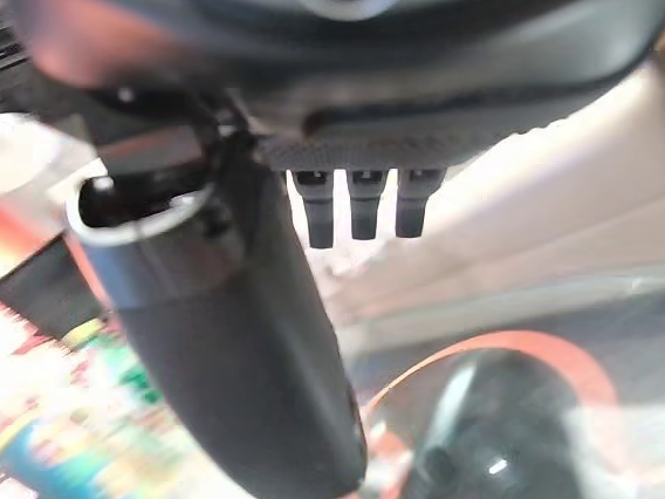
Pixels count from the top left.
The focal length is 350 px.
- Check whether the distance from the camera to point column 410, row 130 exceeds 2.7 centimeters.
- Yes.
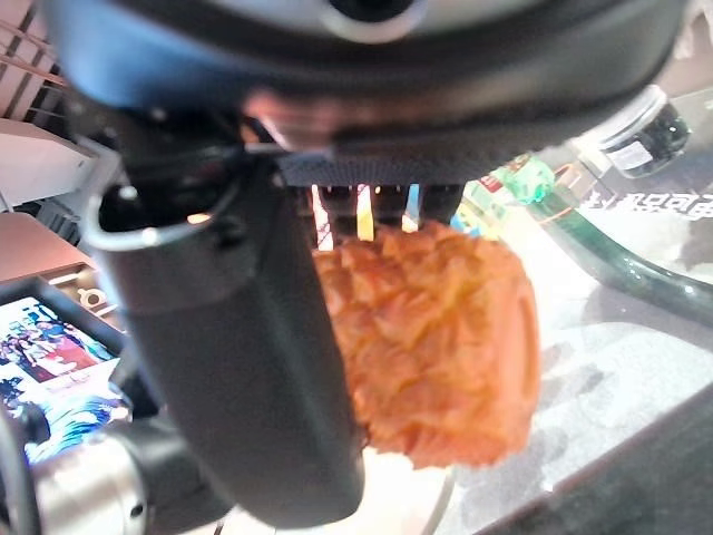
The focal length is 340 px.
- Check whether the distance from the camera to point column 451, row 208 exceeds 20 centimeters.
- No.
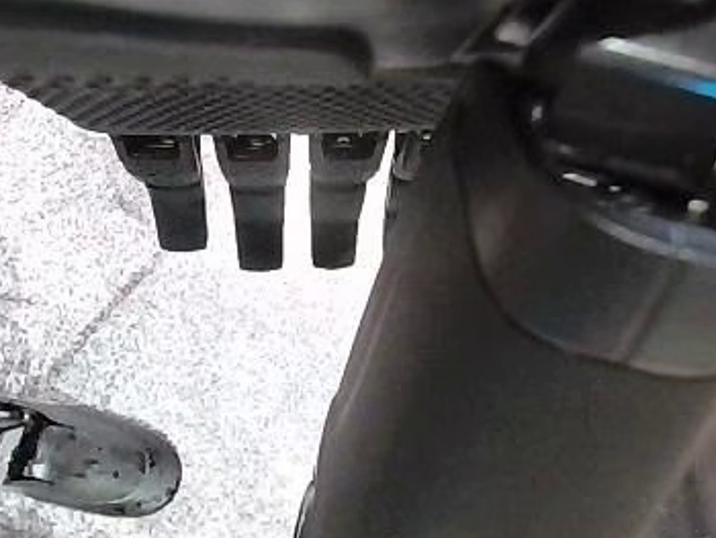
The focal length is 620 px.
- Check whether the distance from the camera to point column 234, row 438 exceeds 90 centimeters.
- No.
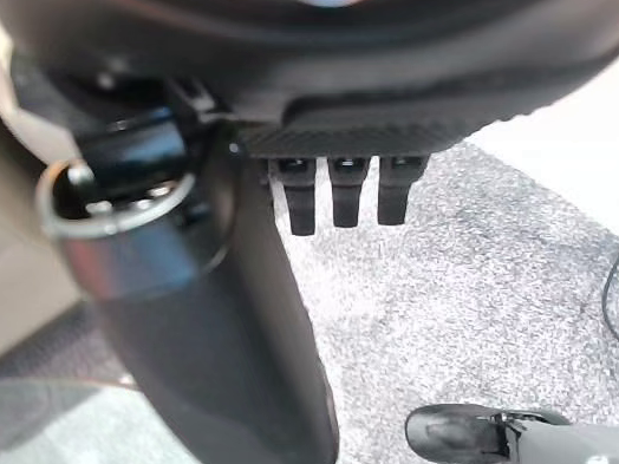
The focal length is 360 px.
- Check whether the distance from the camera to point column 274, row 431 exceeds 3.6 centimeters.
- Yes.
